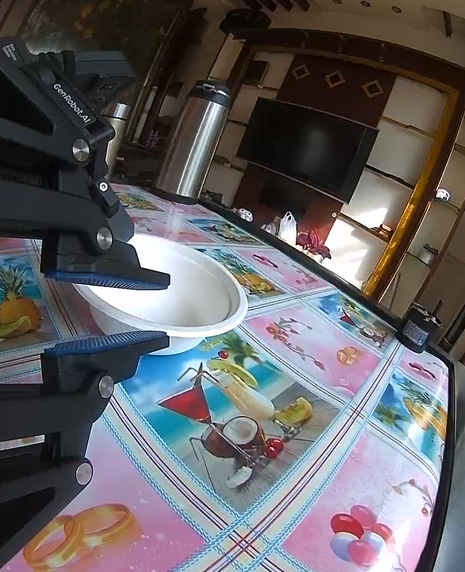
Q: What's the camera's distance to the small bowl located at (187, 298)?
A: 0.24 metres
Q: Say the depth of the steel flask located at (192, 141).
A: 0.61 metres
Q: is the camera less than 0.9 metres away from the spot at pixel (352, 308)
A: Yes
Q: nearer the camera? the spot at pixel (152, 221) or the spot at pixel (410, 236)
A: The spot at pixel (152, 221)
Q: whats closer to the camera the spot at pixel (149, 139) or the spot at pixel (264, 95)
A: The spot at pixel (264, 95)
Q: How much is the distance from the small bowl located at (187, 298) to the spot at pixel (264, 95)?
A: 3.05 metres
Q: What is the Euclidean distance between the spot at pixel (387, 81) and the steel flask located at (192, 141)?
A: 2.34 metres
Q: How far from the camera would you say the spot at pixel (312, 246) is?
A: 2.33 metres
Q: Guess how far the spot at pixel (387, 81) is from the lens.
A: 1.78 metres
